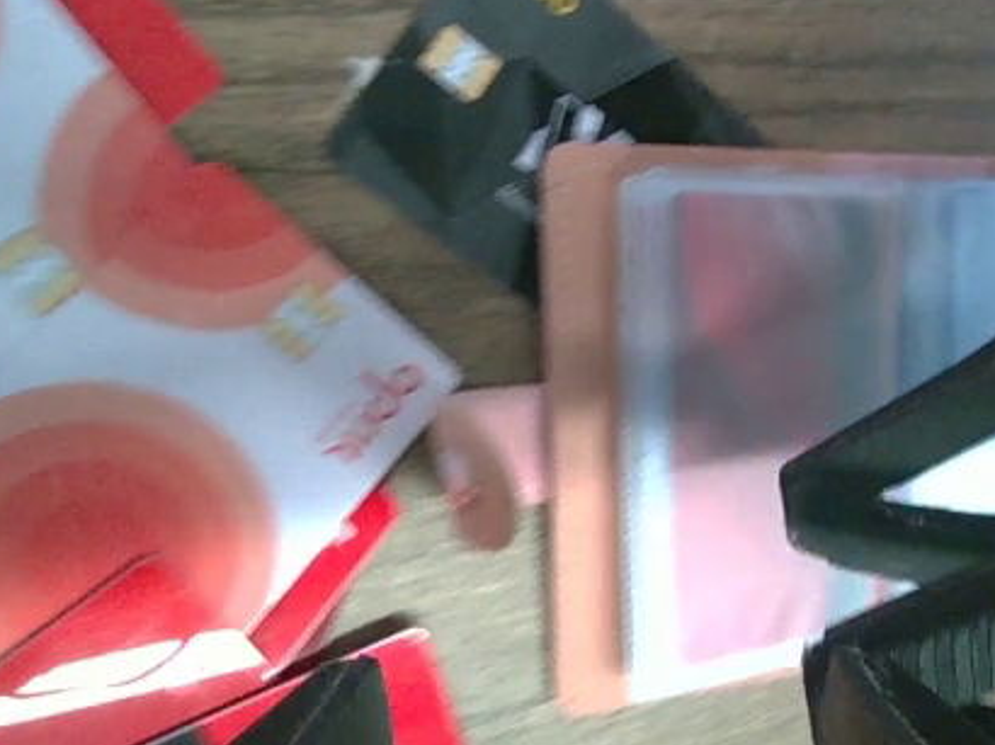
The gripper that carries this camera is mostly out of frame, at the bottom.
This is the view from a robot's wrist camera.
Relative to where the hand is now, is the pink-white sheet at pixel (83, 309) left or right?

Left

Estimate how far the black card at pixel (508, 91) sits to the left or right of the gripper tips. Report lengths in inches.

Left 0.7 in

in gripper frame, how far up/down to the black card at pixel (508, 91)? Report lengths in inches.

Up 1.8 in

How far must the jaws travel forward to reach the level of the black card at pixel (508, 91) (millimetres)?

98 mm

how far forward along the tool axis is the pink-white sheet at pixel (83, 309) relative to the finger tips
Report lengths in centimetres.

6.1 cm

